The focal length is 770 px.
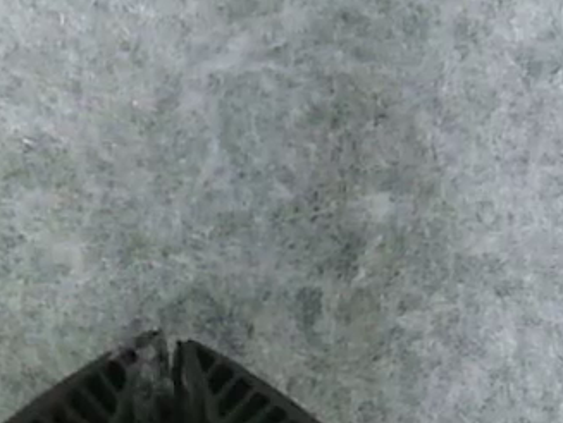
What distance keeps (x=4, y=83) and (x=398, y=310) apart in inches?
3.58

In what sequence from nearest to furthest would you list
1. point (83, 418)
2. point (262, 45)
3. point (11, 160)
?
point (83, 418) < point (11, 160) < point (262, 45)

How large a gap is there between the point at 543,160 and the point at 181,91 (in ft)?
0.28

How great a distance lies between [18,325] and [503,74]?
121 mm

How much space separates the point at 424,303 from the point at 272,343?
36mm

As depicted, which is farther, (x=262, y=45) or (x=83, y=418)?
(x=262, y=45)

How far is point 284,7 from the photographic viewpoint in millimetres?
164

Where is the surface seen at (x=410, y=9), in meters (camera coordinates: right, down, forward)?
(0.028, -0.045, 0.176)

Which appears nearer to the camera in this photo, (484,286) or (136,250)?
(136,250)

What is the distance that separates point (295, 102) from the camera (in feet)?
0.53

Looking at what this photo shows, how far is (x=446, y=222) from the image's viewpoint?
0.566 feet

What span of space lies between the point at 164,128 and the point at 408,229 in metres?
0.06

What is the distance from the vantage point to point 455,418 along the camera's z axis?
16.7 centimetres

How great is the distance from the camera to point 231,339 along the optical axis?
0.15m

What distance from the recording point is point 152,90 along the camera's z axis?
15.1 centimetres

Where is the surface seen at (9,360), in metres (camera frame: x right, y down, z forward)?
(-0.048, 0.026, 0.134)

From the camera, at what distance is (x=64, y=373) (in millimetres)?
137

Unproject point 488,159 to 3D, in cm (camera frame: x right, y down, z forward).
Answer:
(4.6, -1.2, 17.9)

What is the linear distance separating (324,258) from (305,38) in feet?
0.15

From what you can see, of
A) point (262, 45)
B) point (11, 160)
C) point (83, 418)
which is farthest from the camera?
point (262, 45)

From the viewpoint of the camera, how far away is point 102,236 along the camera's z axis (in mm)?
143

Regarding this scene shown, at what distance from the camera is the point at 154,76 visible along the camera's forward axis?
0.15m
